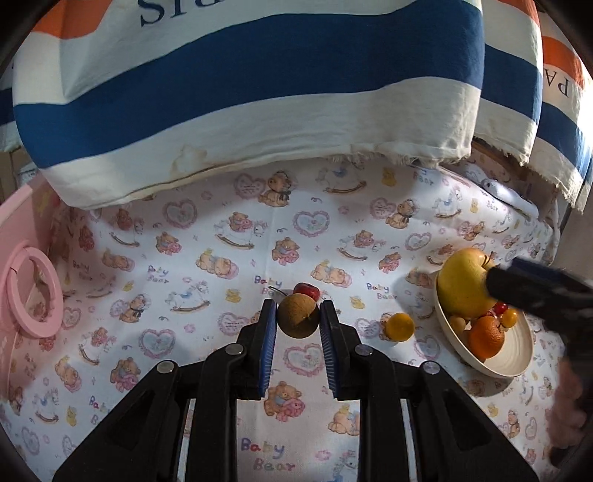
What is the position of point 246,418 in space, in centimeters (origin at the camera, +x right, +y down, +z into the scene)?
(-3.5, 12.3, 12.7)

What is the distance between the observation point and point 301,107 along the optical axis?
12.5 cm

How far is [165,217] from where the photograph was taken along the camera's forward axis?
20.1 centimetres

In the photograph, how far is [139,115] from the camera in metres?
0.11

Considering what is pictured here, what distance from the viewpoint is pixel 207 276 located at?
9.31 inches

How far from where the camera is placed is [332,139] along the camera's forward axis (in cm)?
14.0

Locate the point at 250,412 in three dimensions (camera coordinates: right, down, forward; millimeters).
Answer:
(-32, 119, 131)

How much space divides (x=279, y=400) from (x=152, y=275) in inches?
7.45

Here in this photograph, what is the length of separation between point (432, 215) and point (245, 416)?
262mm

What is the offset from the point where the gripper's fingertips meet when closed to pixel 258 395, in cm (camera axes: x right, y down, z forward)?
(-1.2, 1.3, -6.8)

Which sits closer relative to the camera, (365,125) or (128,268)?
(365,125)

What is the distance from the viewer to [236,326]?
0.632ft

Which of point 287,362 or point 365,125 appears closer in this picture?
point 365,125

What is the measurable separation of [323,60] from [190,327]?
23.4cm

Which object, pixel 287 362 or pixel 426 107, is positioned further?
pixel 287 362

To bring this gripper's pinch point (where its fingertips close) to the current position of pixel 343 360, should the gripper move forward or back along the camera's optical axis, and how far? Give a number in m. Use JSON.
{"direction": "back", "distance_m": 0.060}

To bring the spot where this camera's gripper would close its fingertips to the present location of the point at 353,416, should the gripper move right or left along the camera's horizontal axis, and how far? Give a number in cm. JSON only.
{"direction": "right", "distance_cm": 4.5}

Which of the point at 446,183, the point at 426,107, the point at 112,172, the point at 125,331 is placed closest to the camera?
the point at 426,107

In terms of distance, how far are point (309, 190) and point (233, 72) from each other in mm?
123

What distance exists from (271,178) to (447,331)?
0.764 feet

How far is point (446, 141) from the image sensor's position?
3.73 inches

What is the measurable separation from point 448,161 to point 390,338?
16.6 cm

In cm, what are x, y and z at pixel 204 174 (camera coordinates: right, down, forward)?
(-6.2, -5.0, 14.1)

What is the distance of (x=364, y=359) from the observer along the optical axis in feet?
0.23

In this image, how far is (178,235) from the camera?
0.22 metres

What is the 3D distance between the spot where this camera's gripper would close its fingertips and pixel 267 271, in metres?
0.12

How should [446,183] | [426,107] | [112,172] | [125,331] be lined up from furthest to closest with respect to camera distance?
[446,183] → [125,331] → [112,172] → [426,107]
